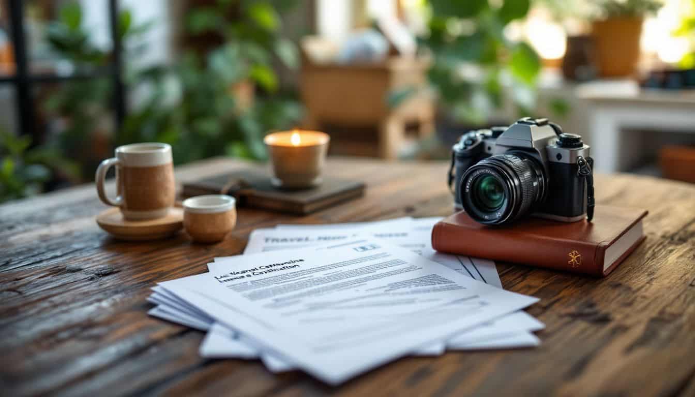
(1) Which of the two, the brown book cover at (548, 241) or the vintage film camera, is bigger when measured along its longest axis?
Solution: The brown book cover is bigger in reality.
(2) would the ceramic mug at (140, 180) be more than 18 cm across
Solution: no
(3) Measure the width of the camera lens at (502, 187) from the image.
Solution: About 6.9 cm, judging by the image.
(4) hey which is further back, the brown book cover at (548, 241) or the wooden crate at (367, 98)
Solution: Farther: the wooden crate
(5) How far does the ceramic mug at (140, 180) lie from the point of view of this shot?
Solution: The camera is 113.4 cm from the ceramic mug at (140, 180).
